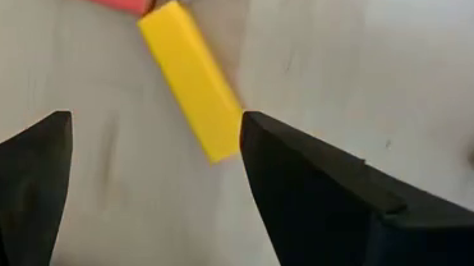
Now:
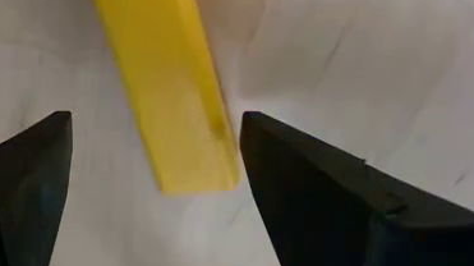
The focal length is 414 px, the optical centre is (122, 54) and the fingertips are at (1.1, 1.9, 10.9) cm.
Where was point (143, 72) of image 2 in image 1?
[185, 89]
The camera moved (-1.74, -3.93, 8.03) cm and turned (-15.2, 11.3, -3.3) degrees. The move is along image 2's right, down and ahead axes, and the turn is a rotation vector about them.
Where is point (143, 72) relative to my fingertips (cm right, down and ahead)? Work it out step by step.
Same point in image 1: (185, 89)
Lens distortion: small
With the camera's turn undone = (185, 89) rotated by (15.2, -11.3, 3.3) degrees = (104, -21)
Parallax in y = -21 - 72 = -93 px
Pixels from centre = -21 - 54 = -75 px
Depth = (focal length × move down - pixels from centre × move ahead) / parallax = (414 × (-3.93) - (-75) × 8.03) / (-93) = (-1627.02 - (-602.25)) / (-93) = -1024.77 / (-93) = 11.0 cm
Right of the camera = (x - centre x) × depth / focal length = (143 - 122) × 11.0 / 414 = 0.6 cm
Down from the camera = (y - centre y) × depth / focal length = (72 - 54) × 11.0 / 414 = 0.5 cm
Offset = (right, down, depth) - fingertips = (0.6, 0.5, 11.0) - (1.1, 1.9, 10.9) = (-0.5, -1.4, 0.1) cm
Between the fingers? maybe
